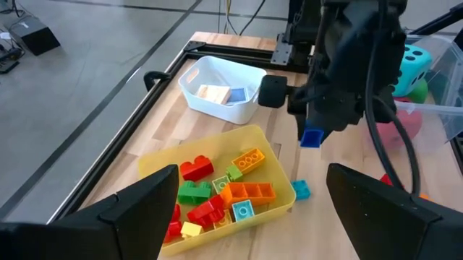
width across the teal block at (243, 210) (inches) = 1.3
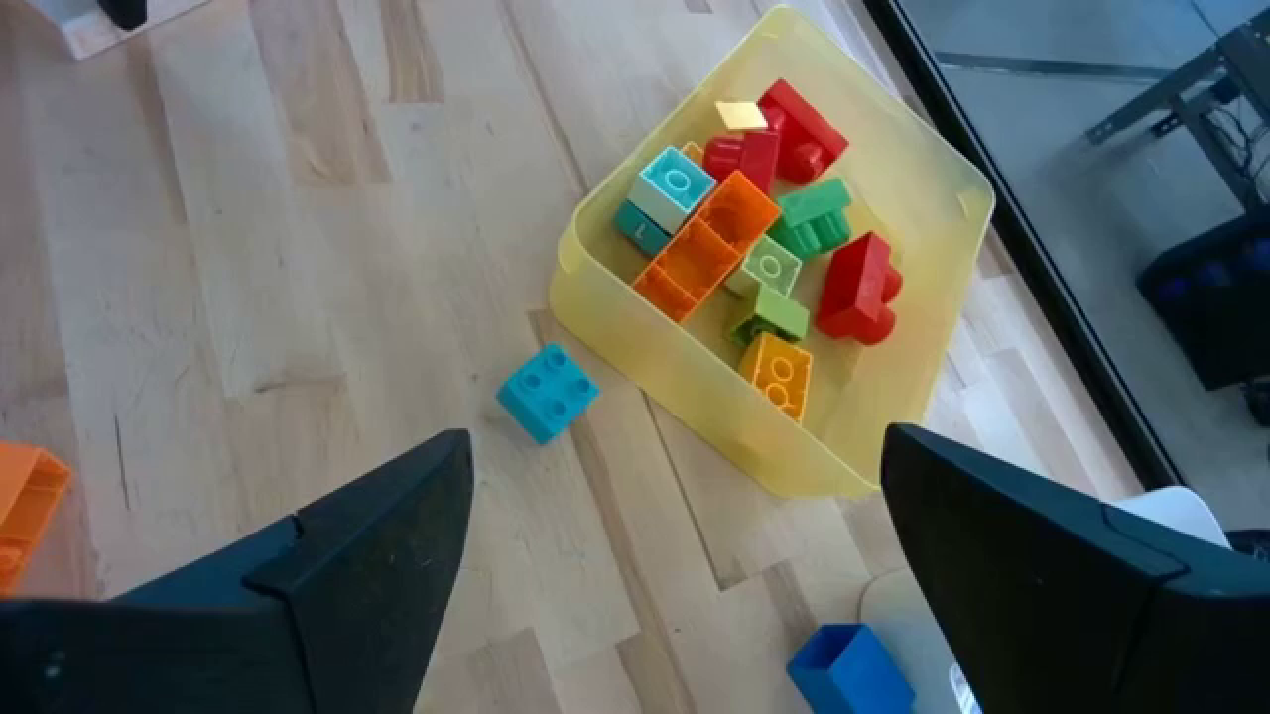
width across the blue block at (548, 393) (inches) = 1.3
